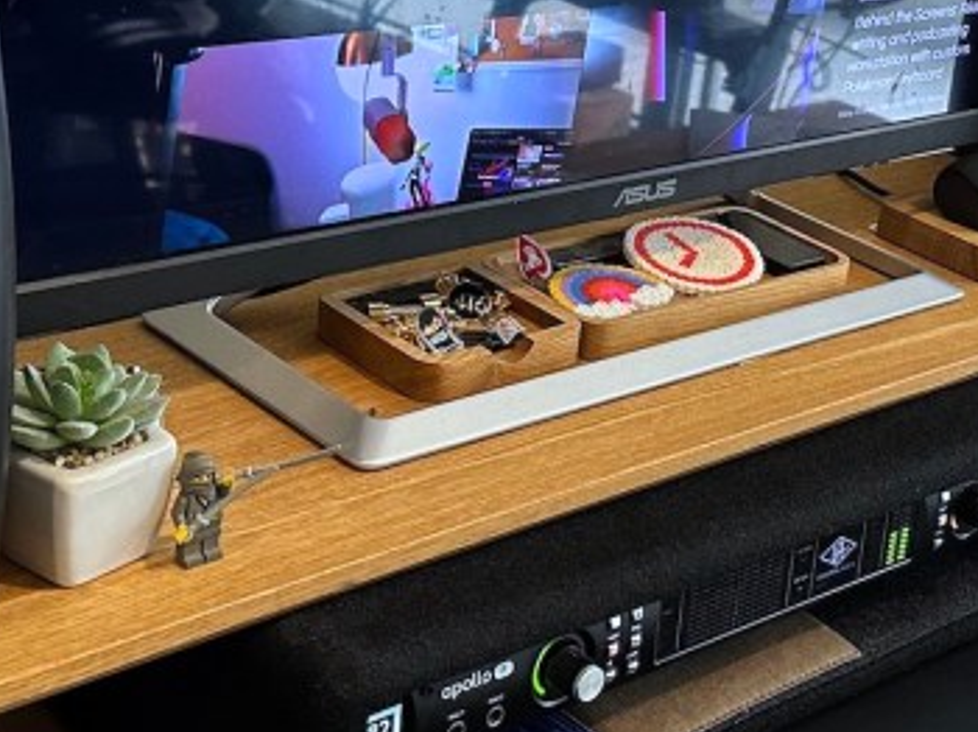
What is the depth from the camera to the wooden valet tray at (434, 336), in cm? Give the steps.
Edges: (341, 358), (562, 310)
Physical size across the line of sight ≈ 11.0 cm
Apparent size = √((562 - 341)² + (358 - 310)²) = 226 px
Focal length ≈ 1980 px
Depth = focal length × physical size / apparent size = 1980 × 11.0 / 226 = 96.4 cm
